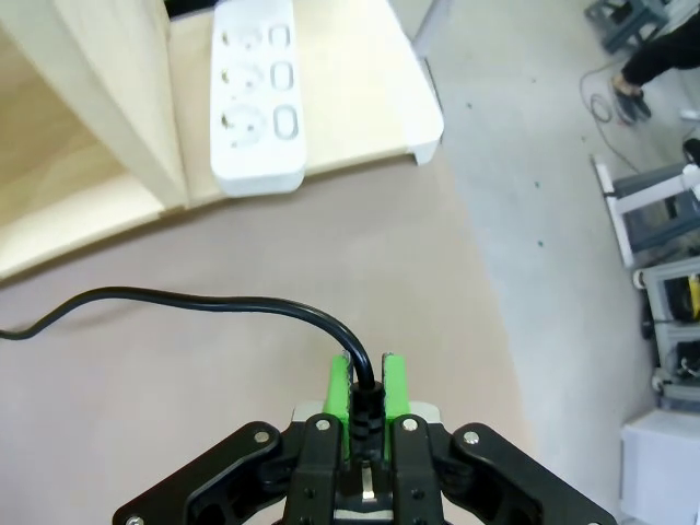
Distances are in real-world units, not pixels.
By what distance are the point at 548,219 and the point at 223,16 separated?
146.5 cm

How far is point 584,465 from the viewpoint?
4.357 feet

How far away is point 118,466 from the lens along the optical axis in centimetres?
30.0

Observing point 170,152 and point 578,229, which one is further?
point 578,229

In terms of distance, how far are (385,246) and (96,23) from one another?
0.299 metres

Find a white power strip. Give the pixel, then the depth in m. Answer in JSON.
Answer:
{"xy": [259, 108], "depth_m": 0.271}

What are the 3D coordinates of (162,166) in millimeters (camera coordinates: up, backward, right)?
(61, -208, -110)

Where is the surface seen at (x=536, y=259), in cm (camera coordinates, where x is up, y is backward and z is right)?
(4.8, -140.4, 70.8)

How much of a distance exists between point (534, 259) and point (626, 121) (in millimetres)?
1093

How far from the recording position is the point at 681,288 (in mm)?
1254

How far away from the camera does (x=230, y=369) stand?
0.331 metres

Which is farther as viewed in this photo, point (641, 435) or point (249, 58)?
point (641, 435)

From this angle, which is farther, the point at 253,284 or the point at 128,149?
the point at 253,284

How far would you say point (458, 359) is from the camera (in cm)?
36.7

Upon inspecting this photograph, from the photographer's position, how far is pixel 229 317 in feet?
1.106

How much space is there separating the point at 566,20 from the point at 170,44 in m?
2.316

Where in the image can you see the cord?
(186, 299)

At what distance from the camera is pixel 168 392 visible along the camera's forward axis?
319mm

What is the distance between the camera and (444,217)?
0.382 meters
